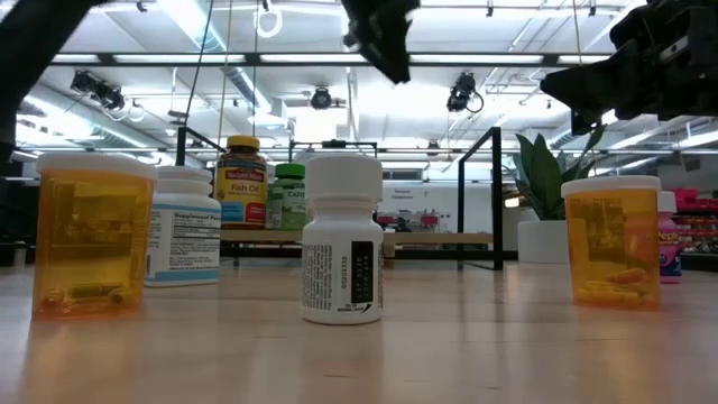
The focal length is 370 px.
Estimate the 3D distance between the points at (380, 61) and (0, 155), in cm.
47.2
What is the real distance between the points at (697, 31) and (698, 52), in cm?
1.7
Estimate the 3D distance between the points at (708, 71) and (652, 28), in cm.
10.2
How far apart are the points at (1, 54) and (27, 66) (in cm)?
2.2
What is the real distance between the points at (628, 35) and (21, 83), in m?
0.660
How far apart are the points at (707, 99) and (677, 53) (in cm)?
9.2
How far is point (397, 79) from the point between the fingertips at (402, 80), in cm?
1.7
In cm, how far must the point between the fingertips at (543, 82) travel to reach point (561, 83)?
1.9
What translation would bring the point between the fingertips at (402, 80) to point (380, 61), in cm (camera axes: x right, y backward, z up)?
-3.0, -0.5, 2.9
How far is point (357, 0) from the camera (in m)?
0.463
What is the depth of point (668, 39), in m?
0.360
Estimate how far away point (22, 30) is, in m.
0.382
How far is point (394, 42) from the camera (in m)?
0.480
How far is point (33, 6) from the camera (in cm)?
38.6
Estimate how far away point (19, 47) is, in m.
0.380
